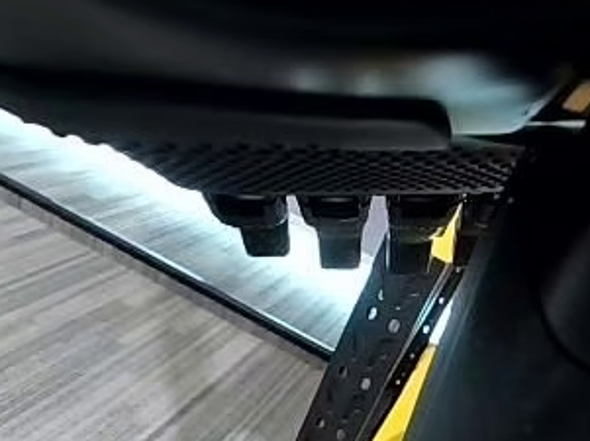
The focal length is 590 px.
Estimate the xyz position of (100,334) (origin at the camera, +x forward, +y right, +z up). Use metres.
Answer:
(0.943, -0.296, -0.180)

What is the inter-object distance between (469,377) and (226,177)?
1.76 inches

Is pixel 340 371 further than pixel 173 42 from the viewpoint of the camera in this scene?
Yes

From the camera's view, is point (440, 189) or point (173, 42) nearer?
point (173, 42)

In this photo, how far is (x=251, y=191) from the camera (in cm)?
9.4

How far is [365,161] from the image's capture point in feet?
0.27

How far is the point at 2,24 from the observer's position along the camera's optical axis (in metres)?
0.06

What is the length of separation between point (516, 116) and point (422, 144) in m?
0.01

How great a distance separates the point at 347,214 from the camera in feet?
0.45

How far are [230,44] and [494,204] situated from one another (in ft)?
0.12

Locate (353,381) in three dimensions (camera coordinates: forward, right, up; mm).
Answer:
(484, 49, -137)

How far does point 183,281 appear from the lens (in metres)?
1.10

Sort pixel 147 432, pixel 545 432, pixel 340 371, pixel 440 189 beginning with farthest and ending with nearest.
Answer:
pixel 147 432 → pixel 340 371 → pixel 440 189 → pixel 545 432

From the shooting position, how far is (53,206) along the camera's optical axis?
3.905 ft

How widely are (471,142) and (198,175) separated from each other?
0.130ft

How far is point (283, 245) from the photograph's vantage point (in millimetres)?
147

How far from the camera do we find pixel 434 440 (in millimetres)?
73

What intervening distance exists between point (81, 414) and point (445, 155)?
832 mm

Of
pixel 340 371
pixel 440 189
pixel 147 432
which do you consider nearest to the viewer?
pixel 440 189

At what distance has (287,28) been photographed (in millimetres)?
57

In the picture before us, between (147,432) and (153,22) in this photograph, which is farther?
(147,432)

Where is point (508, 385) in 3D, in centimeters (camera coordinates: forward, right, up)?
(6.1, 2.4, -1.8)

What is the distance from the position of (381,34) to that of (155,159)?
0.128 feet
